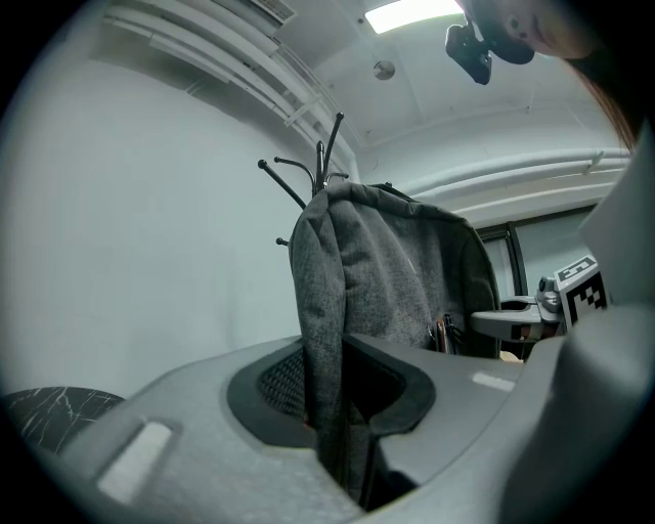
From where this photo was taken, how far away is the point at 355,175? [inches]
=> Approximately 59 in
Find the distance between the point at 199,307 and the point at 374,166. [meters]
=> Approximately 2.16 m
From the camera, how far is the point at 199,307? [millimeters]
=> Approximately 640 mm
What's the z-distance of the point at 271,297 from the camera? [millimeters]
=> Approximately 1027 mm
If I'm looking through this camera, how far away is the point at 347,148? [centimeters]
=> Approximately 148 cm
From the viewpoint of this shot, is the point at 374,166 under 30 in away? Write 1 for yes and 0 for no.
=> 0
